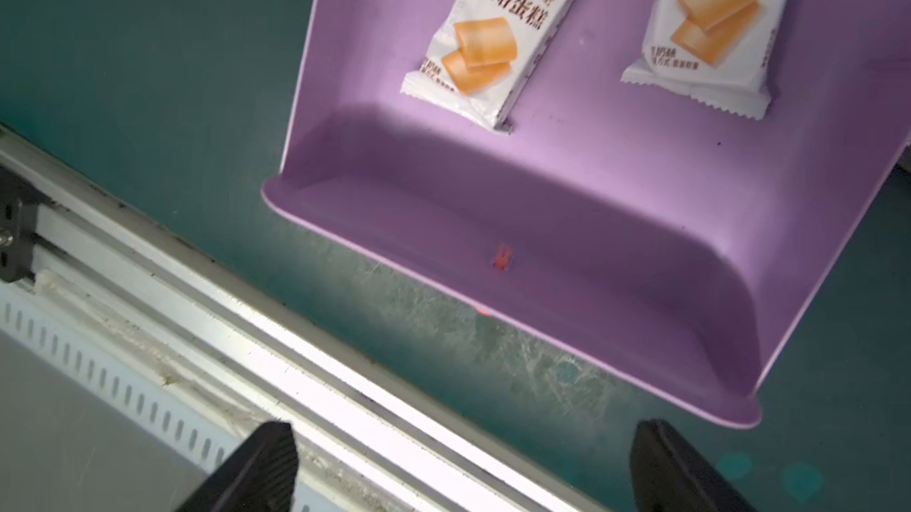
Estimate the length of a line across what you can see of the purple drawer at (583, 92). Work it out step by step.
Real size ~ 20.4 cm
Edges: (309, 28), (892, 164)
Apparent size = sqrt((892 - 309)**2 + (164 - 28)**2) = 599 px
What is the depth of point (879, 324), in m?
0.188
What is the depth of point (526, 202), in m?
0.217
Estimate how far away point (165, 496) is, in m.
0.321
